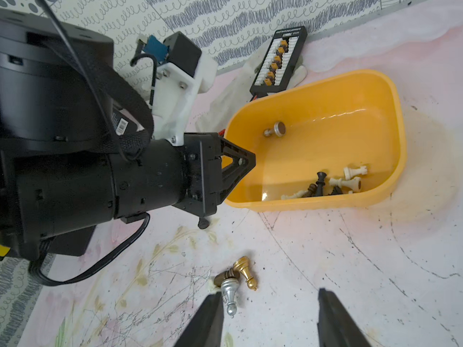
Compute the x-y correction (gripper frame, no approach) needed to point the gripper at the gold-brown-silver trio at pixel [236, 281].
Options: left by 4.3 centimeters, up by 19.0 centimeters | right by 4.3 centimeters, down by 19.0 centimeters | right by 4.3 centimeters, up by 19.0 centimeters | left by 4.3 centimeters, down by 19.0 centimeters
left by 4.3 centimeters, down by 19.0 centimeters

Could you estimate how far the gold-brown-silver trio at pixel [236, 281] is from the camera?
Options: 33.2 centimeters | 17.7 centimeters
33.2 centimeters

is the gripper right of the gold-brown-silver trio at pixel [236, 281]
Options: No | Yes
Yes

